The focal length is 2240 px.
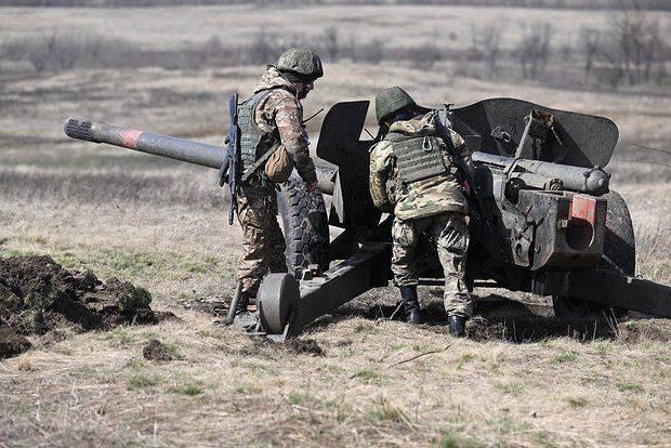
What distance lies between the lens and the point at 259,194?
53.1 ft

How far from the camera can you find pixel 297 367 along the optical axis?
13.3 meters

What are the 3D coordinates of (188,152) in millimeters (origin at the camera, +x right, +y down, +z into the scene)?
(-1293, -634, 19735)

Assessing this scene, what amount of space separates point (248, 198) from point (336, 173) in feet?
3.68

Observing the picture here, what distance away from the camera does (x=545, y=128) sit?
1696 cm

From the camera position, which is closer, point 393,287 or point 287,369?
point 287,369

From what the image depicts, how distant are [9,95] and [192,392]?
5937cm

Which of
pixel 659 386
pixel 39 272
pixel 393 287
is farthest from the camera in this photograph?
pixel 393 287

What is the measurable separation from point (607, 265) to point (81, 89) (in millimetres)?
58419

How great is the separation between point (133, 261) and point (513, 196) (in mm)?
5947

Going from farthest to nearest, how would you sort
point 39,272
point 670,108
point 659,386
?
point 670,108, point 39,272, point 659,386

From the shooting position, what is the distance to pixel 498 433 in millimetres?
10950

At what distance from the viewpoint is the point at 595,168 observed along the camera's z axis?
15544 mm

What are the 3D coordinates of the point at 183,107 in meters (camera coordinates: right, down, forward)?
(-4.47, -3.42, 65.78)

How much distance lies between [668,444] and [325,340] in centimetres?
433

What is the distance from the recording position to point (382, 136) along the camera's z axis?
54.2ft

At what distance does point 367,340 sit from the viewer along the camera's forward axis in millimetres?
14989

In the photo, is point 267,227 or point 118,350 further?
point 267,227

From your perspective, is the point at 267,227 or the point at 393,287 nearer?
the point at 267,227

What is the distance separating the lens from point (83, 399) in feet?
37.9

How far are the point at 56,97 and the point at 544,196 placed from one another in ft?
181

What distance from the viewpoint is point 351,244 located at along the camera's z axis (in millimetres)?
17681

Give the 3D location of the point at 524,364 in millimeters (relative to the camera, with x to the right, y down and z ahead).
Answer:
(1170, 868, 13864)
